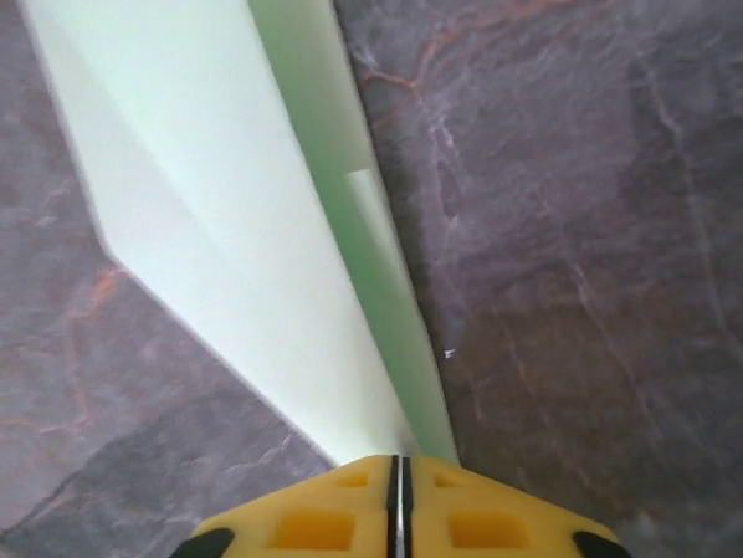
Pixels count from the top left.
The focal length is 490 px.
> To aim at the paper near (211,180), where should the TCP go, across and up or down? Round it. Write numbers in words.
Four centimetres left; five centimetres up.
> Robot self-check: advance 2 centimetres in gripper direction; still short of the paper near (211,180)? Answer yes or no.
Yes.
